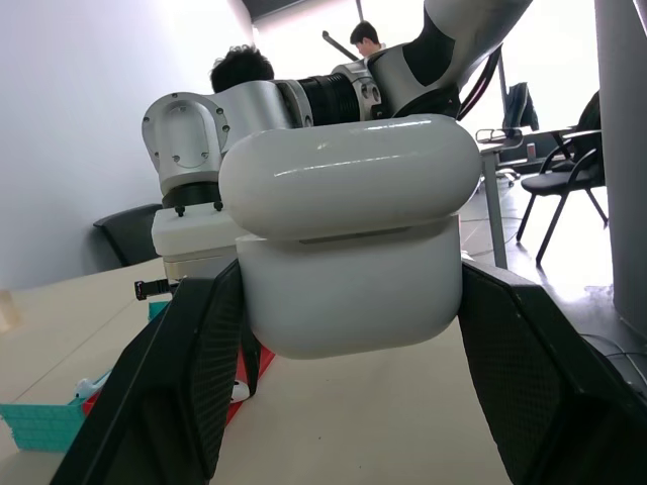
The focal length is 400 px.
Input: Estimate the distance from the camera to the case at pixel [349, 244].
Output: 8 centimeters
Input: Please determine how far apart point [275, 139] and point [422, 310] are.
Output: 5 centimeters
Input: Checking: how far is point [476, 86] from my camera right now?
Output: 36 centimeters
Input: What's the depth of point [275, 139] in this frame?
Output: 8 centimeters
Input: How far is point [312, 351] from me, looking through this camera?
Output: 9 centimeters
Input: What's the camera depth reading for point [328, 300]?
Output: 8 centimeters
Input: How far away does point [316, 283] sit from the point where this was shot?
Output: 8 centimeters
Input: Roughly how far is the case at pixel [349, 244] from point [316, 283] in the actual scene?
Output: 1 centimeter
